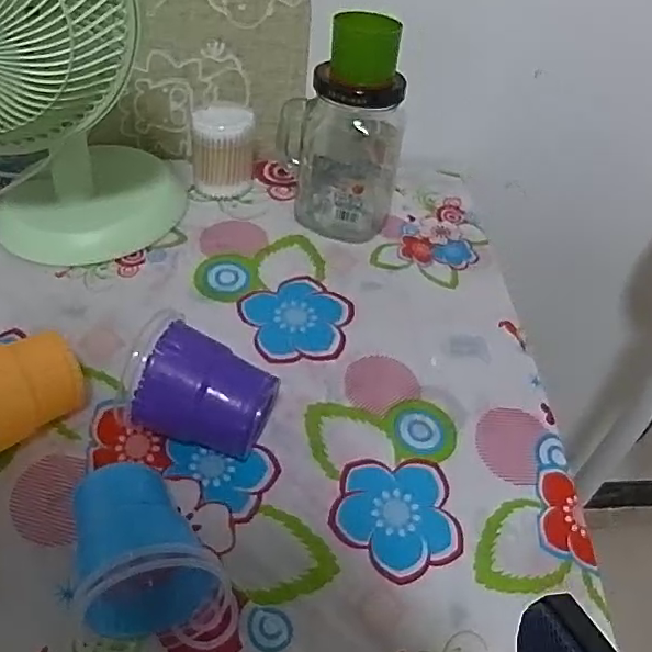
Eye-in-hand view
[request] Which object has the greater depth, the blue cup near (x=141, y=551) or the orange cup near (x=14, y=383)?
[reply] The orange cup.
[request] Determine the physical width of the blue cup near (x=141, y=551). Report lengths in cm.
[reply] Around 6.6 cm, I'd say.
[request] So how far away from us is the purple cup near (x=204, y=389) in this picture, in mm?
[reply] Approximately 383 mm.
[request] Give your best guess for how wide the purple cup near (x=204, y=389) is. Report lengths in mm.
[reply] It measures about 78 mm.
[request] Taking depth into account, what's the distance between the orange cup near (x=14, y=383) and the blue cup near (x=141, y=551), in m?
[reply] Straight line: 0.143 m.
